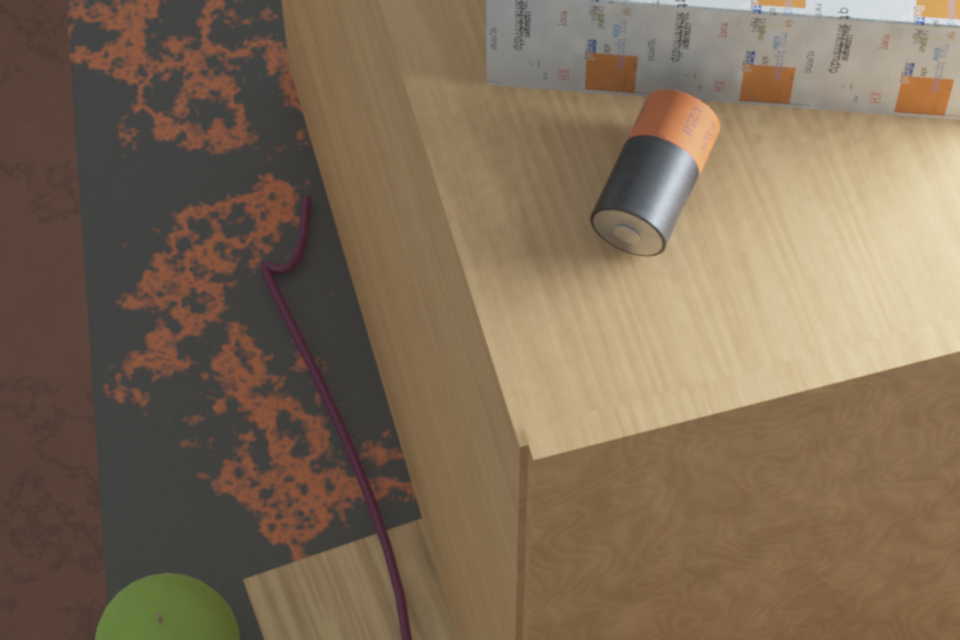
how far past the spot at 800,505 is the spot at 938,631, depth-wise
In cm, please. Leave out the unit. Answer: 20
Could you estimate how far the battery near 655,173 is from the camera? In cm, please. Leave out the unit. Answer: 109
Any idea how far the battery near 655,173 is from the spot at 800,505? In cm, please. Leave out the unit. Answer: 18
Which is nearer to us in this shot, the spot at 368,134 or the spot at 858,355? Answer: spot at 858,355
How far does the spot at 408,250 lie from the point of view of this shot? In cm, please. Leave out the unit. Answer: 130
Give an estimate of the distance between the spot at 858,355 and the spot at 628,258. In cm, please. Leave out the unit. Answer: 10
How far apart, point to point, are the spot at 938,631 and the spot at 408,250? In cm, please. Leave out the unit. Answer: 34
